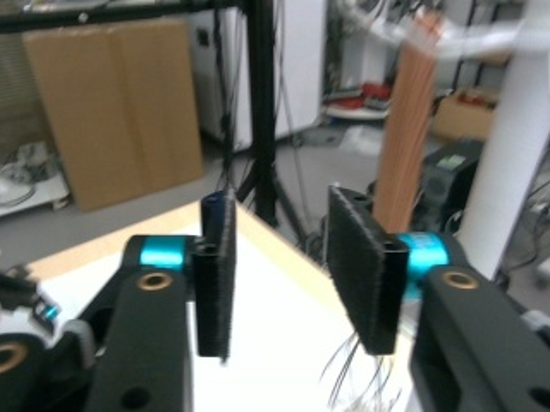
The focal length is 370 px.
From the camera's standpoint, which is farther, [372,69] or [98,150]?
[372,69]

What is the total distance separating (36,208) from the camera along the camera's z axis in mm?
1979

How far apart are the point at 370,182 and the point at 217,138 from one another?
1.031 meters

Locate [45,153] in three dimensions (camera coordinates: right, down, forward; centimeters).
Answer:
(-138.0, -31.6, 213.2)

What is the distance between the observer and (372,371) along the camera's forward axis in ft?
1.581

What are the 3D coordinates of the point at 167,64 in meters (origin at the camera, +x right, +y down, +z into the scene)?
(-0.543, -0.716, 1.839)

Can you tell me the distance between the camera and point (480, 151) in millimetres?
1660

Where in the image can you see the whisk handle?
(409, 129)

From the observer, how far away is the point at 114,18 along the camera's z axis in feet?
3.589

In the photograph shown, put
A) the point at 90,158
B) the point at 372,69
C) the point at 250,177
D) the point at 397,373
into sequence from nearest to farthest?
the point at 397,373 → the point at 250,177 → the point at 90,158 → the point at 372,69

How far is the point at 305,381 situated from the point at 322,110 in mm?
2517

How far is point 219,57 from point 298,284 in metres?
1.043

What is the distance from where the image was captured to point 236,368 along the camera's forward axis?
1.585 feet

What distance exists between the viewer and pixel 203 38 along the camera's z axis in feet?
7.122

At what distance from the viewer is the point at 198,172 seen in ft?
7.321

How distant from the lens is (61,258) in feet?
2.250

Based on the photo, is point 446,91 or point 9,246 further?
point 446,91

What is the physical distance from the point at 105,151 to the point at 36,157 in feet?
1.869
